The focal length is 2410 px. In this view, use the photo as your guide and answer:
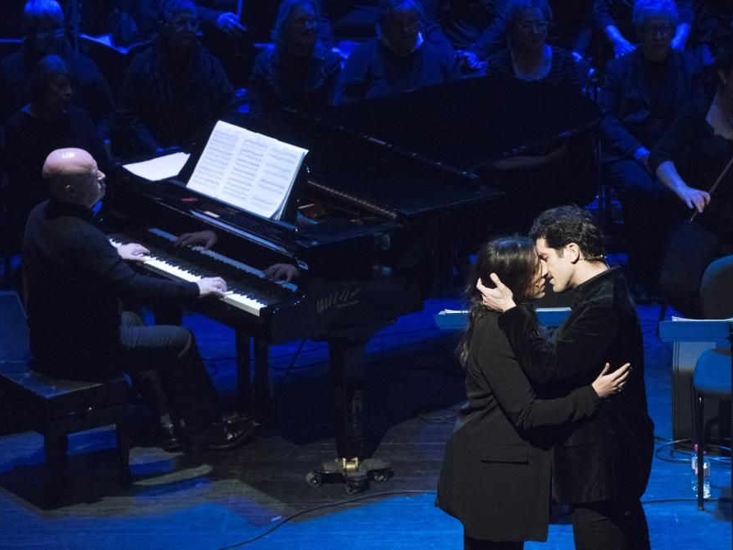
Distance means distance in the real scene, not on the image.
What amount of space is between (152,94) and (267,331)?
5.15 m

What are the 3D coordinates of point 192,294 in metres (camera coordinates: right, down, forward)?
(-0.69, 0.08, 9.56)

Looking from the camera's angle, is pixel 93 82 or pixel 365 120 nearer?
pixel 365 120

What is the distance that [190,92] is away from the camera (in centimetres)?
1412

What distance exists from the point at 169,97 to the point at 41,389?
4854 millimetres

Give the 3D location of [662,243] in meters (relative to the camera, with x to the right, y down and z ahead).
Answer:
(1.69, -0.18, 13.77)

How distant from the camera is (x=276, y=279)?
9.44 m

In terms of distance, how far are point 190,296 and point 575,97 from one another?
3516 millimetres

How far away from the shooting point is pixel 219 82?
14206 millimetres

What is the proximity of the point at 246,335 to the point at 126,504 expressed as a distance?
1709 mm

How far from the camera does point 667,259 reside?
12010 millimetres

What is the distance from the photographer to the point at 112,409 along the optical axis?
31.6ft

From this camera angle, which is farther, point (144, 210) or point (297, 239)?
point (144, 210)

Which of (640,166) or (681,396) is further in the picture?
(640,166)

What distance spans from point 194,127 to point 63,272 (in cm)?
489

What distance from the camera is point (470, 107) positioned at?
473 inches

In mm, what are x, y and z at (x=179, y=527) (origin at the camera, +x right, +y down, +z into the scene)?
(-700, 944, 9011)

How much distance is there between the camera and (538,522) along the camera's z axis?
649 centimetres

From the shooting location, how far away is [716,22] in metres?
15.8

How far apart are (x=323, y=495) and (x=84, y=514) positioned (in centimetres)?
95

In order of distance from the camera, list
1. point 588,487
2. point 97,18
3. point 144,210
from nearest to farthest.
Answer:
point 588,487, point 144,210, point 97,18

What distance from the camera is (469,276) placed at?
676 cm

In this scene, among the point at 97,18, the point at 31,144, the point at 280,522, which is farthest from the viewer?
the point at 97,18
